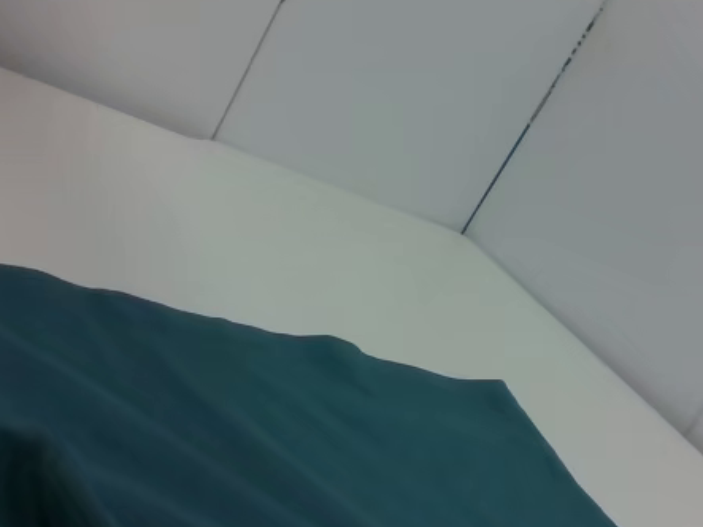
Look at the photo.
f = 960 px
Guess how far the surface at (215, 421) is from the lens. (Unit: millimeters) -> about 496 mm
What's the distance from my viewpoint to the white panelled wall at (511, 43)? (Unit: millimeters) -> about 1087 mm
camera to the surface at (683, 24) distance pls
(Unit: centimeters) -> about 105.0 cm
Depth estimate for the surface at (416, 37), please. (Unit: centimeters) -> about 102.4 cm
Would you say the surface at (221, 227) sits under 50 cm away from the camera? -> no
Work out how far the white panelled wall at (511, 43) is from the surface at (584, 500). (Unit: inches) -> about 23.1 in
